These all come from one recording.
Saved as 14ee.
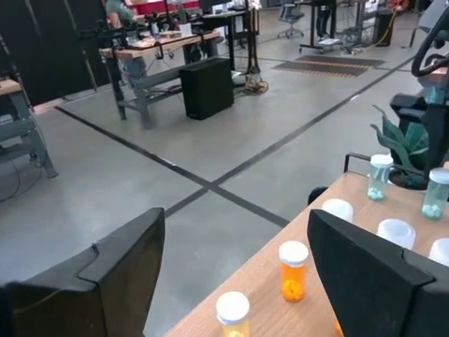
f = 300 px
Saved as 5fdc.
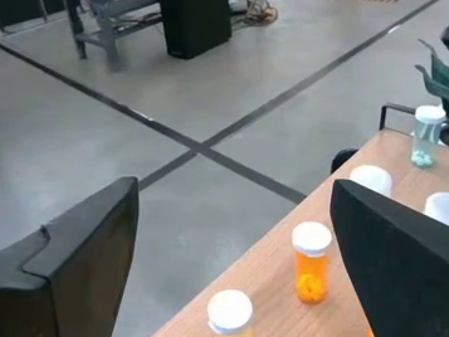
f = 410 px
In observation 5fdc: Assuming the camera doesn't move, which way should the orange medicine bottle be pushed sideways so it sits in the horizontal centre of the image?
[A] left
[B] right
[A] left
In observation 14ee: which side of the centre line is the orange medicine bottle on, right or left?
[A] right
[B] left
[A] right
